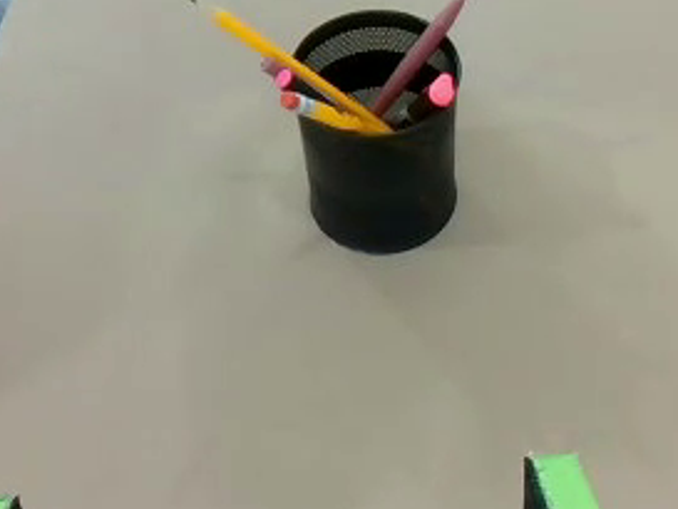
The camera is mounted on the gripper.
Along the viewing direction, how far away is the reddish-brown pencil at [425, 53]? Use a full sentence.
In this image, the depth of the reddish-brown pencil at [425, 53] is roughly 41.2 cm.
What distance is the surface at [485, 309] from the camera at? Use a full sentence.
The surface at [485, 309] sits 46.3 cm from the camera.
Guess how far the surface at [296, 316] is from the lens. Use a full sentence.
As far as I can tell, the surface at [296, 316] is 46.9 cm from the camera.
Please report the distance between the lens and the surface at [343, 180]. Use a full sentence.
In camera coordinates, the surface at [343, 180] has a depth of 44.0 cm.
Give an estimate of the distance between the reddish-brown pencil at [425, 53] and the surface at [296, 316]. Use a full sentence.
Taking depth into account, the reddish-brown pencil at [425, 53] and the surface at [296, 316] are 15.2 cm apart.
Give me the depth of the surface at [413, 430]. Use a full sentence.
In this image, the depth of the surface at [413, 430] is roughly 43.2 cm.
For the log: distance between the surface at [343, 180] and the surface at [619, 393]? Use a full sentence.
As the crow flies, the surface at [343, 180] to the surface at [619, 393] is 17.3 cm.
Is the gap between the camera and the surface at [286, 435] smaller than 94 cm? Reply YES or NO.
YES
